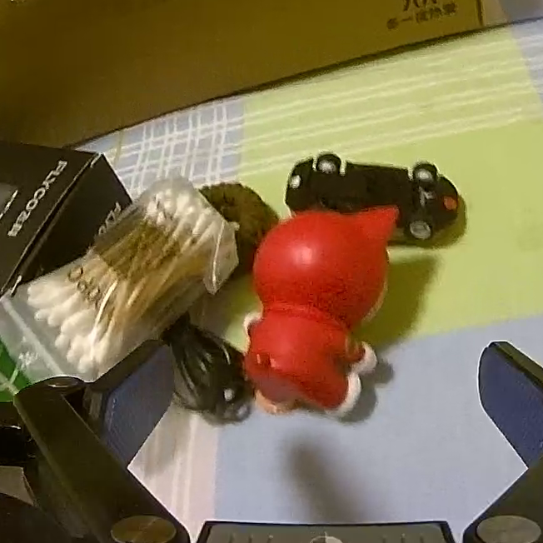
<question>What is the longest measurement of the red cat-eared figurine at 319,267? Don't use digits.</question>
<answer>Sixty-three millimetres.</answer>
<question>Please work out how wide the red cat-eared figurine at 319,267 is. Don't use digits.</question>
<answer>Thirty-eight millimetres.</answer>
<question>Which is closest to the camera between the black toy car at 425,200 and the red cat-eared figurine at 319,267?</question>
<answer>The red cat-eared figurine.</answer>
